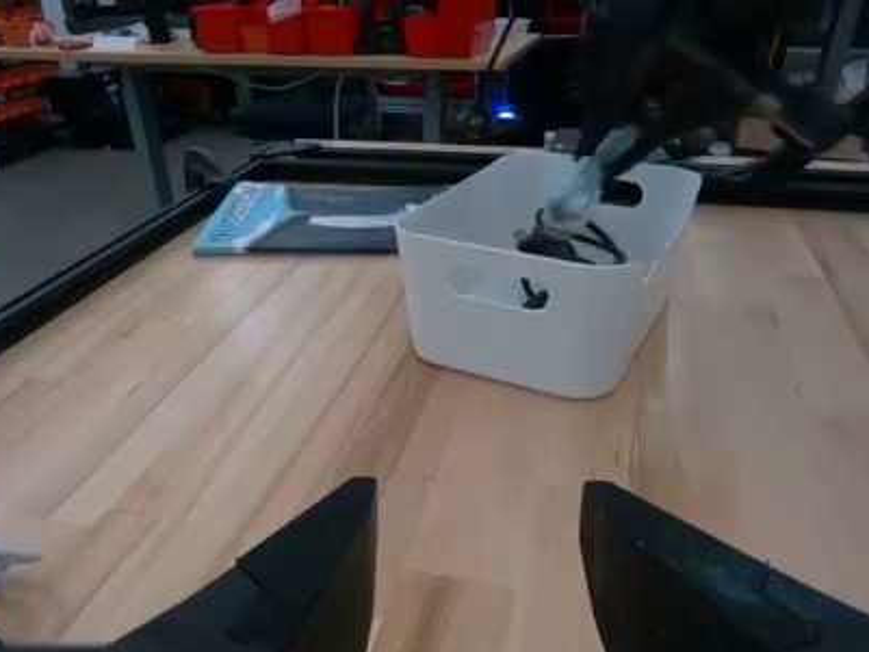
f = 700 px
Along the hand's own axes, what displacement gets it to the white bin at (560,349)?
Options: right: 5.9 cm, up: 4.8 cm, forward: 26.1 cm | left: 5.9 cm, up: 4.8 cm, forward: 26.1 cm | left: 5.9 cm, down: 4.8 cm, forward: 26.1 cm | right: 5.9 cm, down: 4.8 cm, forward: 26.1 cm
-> right: 5.9 cm, down: 4.8 cm, forward: 26.1 cm
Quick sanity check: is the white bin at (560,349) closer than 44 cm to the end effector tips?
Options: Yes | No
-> Yes
